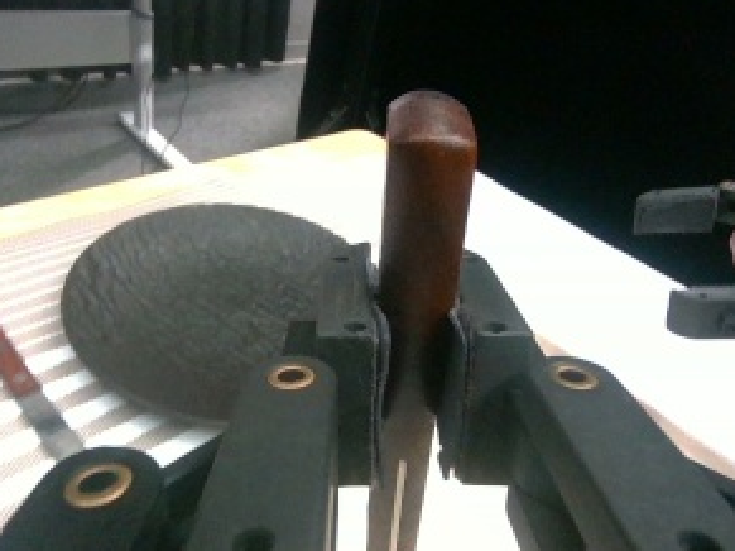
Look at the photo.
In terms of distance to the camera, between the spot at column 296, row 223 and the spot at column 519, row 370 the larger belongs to the spot at column 296, row 223.
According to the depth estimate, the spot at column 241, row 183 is 52.2 cm from the camera.
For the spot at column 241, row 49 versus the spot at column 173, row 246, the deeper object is the spot at column 241, row 49.
